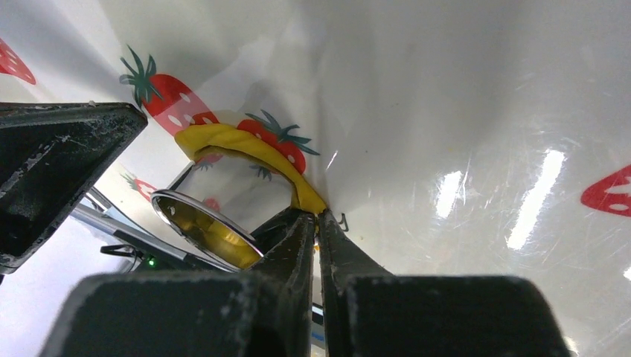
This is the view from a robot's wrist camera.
**how far away is the spot at pixel x=30, y=53 from the spot at pixel x=135, y=174
Use millimetres. A rough figure will do.**
95 mm.

**Find the distance between the spot at pixel x=148, y=252 and the camera. Use millimetres. A rough figure will do.**
465 mm.

**Out of the spot at pixel x=30, y=53 and the spot at pixel x=491, y=223, which one is the farther away?**
The spot at pixel x=30, y=53.

**Assess if the spot at pixel x=283, y=97 is at a larger distance from the camera than the spot at pixel x=314, y=24.**
Yes.

**Tell me how far into the scene the spot at pixel x=137, y=54 sits, measured from the camera. Use millimetres. A rough figure will do.**
120 mm.

**Give me the direct distance from the spot at pixel x=283, y=97 to the spot at pixel x=137, y=54. Use millimetres. A rough figure will do.**
64 mm.

